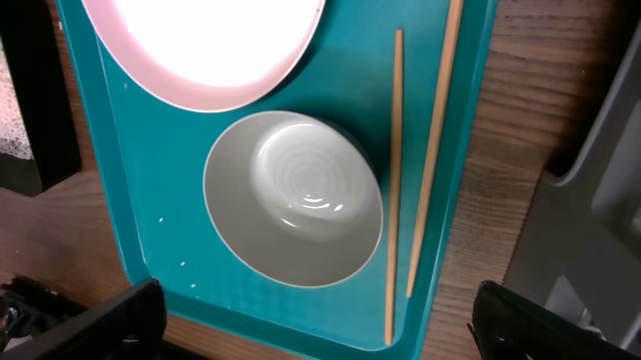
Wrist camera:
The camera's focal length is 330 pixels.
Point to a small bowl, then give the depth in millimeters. (295,201), 249 millimetres
